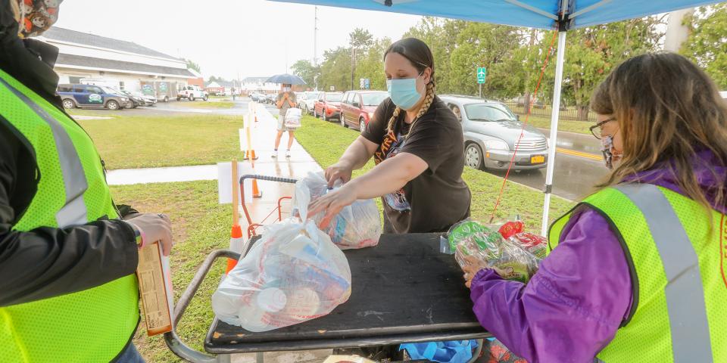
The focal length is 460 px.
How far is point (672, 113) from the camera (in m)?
1.024
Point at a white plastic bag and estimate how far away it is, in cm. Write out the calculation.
Location: (285, 280)
Endpoints: (215, 313), (341, 251)
Apparent size = sqrt((341 - 215)^2 + (313 - 251)^2) = 140 px
Physical size: about 35.1 cm
Depth = focal length * physical size / apparent size = 460 * 35.1 / 140 = 115.3 cm
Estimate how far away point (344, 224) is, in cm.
149.8
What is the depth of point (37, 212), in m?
0.933
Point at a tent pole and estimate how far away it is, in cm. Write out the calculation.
Location: (553, 131)
Endpoints: (544, 235), (563, 31)
Apparent size = sqrt((563 - 544)^2 + (235 - 31)^2) = 205 px
Physical size: about 119.9 cm
Depth = focal length * physical size / apparent size = 460 * 119.9 / 205 = 269.0 cm
